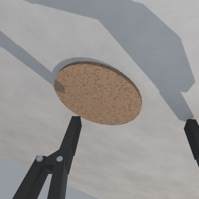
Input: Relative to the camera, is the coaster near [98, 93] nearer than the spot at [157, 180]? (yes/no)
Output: Yes.
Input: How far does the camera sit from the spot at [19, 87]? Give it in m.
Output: About 0.212 metres.
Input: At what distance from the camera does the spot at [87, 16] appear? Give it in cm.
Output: About 12.2 centimetres.
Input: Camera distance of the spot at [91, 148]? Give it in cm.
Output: About 29.2 centimetres.
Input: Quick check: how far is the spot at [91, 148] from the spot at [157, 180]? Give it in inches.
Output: About 5.5 inches.
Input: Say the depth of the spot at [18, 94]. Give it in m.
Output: About 0.225 metres.
